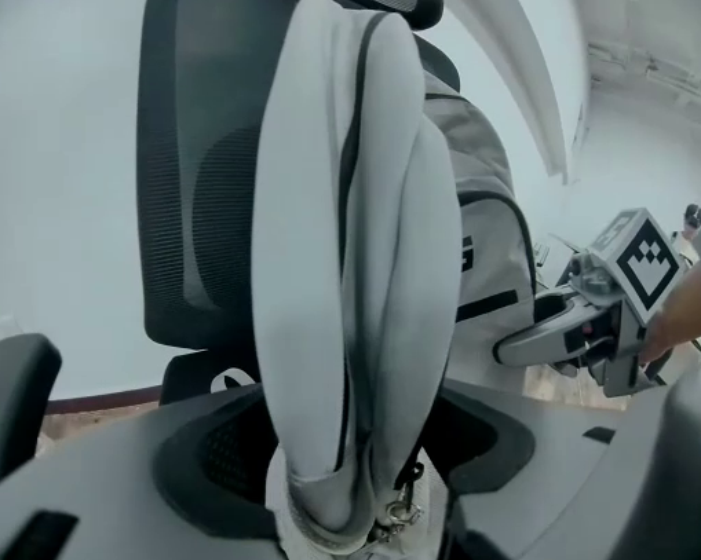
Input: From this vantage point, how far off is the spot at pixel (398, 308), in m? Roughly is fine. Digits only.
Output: 0.07
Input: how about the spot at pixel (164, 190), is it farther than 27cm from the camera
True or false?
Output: False
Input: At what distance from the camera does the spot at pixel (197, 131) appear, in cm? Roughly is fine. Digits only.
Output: 16
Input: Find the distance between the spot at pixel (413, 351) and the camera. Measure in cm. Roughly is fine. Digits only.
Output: 7
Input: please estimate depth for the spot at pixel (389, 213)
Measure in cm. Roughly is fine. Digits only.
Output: 7
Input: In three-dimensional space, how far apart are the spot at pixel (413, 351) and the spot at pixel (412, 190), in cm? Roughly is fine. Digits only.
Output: 6
